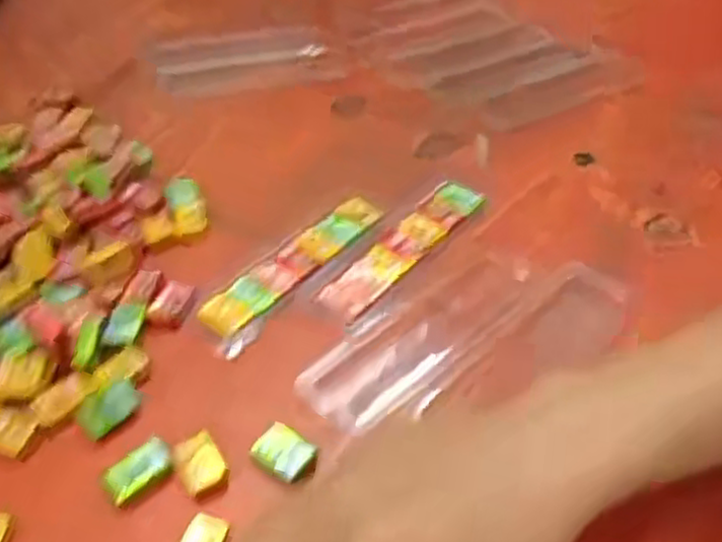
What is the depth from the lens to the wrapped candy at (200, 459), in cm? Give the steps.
Opposite edges: (185, 440), (214, 489)
True span parallel to the image plane ~ 2.5 cm
Apparent span = sqrt((214 - 185)**2 + (489 - 440)**2) = 57 px
Focal length ~ 750 px
Distance from the camera = focal length * true span / apparent span = 750 * 2.5 / 57 = 32.9 cm
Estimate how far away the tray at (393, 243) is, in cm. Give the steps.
Opposite edges: (331, 310), (468, 187)
True span parallel to the image plane ~ 10.3 cm
Apparent span = sqrt((468 - 331)**2 + (310 - 187)**2) = 184 px
Distance from the camera = focal length * true span / apparent span = 750 * 10.3 / 184 = 42.0 cm
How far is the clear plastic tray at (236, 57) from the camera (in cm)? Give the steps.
Opposite edges: (155, 72), (342, 50)
True span parallel to the image plane ~ 14.2 cm
Apparent span = sqrt((342 - 155)**2 + (72 - 50)**2) = 188 px
Distance from the camera = focal length * true span / apparent span = 750 * 14.2 / 188 = 56.6 cm
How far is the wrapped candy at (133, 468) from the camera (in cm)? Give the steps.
Opposite edges: (106, 493), (169, 448)
True span parallel to the image plane ~ 3.4 cm
Apparent span = sqrt((169 - 106)**2 + (493 - 448)**2) = 77 px
Distance from the camera = focal length * true span / apparent span = 750 * 3.4 / 77 = 33.1 cm
